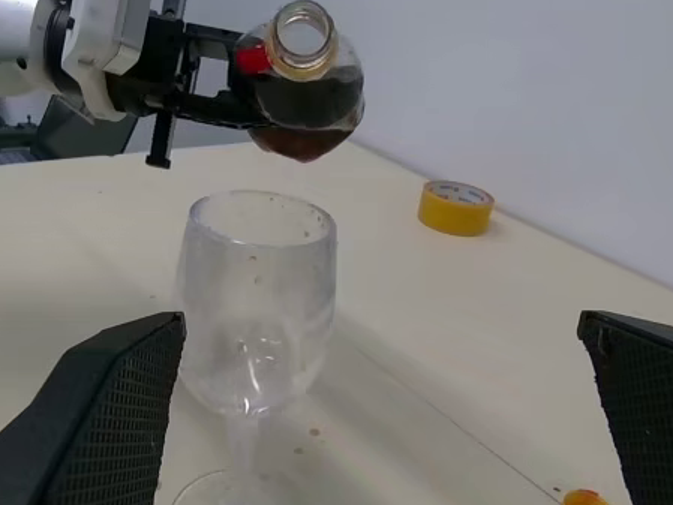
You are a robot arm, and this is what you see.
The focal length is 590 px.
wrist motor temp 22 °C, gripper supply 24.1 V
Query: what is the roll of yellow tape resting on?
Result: The tape roll is on the pale tabletop.
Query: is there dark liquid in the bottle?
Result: yes, there is
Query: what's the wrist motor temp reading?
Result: 22 °C
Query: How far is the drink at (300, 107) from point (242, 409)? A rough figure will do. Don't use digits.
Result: one hundred forty-four millimetres
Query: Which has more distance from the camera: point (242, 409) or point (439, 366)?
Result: point (439, 366)
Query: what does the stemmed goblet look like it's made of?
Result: clear plastic or glass
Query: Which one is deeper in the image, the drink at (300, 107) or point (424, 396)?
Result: point (424, 396)
